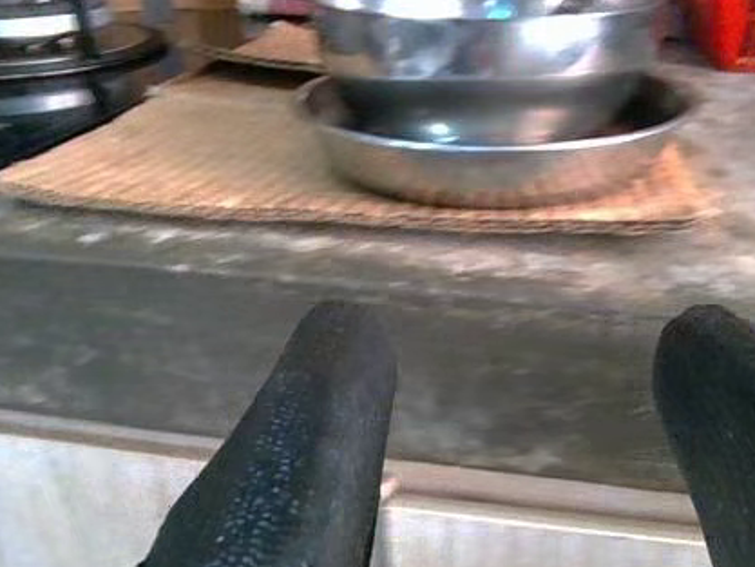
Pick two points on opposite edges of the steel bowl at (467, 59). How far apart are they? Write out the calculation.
Actual size ≈ 13.0 cm
Opposite edges: (323, 59), (654, 59)
Size in the image = 654 - 323 = 331 px
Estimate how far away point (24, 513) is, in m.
0.334
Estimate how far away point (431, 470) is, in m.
0.275
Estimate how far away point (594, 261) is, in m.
0.253
